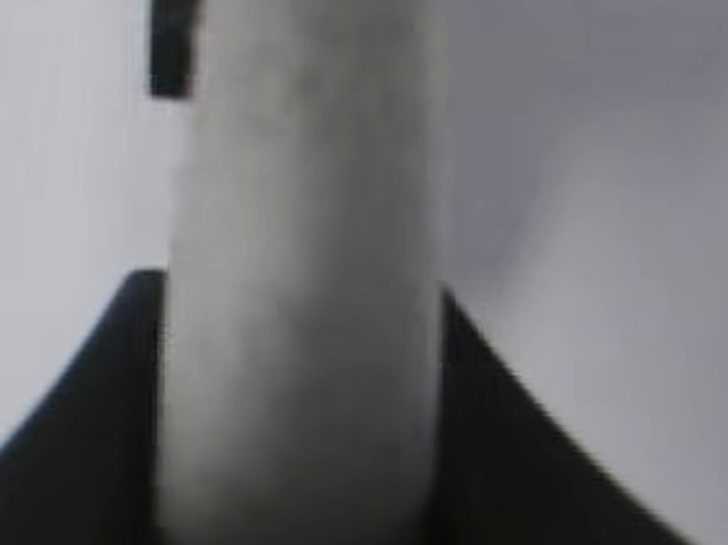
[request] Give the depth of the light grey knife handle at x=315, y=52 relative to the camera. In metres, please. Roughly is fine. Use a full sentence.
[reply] The light grey knife handle at x=315, y=52 is at a depth of 0.09 metres.
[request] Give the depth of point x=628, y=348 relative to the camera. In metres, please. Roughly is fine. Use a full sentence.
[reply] Point x=628, y=348 is at a depth of 0.25 metres.
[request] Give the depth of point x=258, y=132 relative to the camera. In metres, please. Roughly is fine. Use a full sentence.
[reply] Point x=258, y=132 is at a depth of 0.09 metres.
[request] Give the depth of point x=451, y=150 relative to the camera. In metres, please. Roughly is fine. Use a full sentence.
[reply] Point x=451, y=150 is at a depth of 0.22 metres.
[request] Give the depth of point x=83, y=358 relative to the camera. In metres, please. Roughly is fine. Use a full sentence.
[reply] Point x=83, y=358 is at a depth of 0.10 metres.
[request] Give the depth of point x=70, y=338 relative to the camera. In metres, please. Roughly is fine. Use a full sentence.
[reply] Point x=70, y=338 is at a depth of 0.24 metres.
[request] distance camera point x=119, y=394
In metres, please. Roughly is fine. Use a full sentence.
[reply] Judging by eye, point x=119, y=394 is 0.09 metres from the camera.
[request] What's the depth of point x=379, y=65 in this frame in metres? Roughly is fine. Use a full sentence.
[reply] The estimated depth of point x=379, y=65 from the camera is 0.09 metres.
